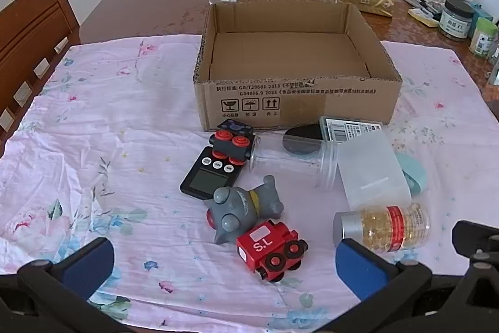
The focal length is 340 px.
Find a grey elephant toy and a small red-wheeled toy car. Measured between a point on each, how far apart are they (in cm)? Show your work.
Grey elephant toy: at (235, 211), depth ≈ 30.9 cm
Small red-wheeled toy car: at (270, 250), depth ≈ 29.2 cm
Offset across the image ≈ 4.5 cm
Depth offset = 30.9 − 29.2 = 1.7 cm
Distance = √(offset across the image² + depth offset²) = √(4.5² + 1.7²) = 4.8 cm
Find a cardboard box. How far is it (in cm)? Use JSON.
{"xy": [273, 64], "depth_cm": 50.2}
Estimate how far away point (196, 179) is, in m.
0.373
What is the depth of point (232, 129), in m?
0.386
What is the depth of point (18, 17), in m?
0.560
